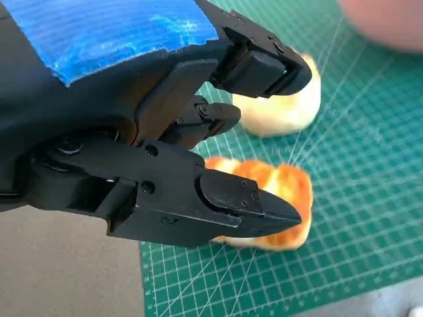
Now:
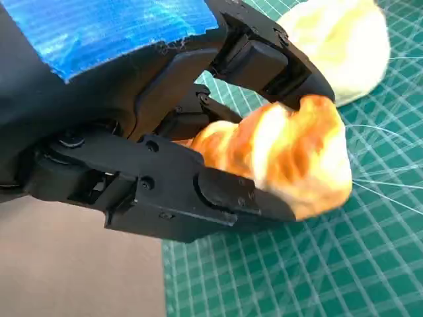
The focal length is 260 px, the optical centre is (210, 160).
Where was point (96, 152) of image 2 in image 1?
on the gripper
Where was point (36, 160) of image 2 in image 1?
on the gripper
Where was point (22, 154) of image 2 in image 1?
on the gripper
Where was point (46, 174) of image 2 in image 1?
on the gripper
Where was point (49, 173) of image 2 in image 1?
on the gripper
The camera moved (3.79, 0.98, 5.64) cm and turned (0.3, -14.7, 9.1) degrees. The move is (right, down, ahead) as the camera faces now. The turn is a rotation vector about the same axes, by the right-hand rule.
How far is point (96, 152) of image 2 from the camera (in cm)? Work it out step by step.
Same point in image 1: it moves with the camera, so can't triangulate
Estimated depth ≈ 6.4 cm
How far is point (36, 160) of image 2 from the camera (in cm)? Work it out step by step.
Same point in image 1: it moves with the camera, so can't triangulate
Estimated depth ≈ 5.8 cm
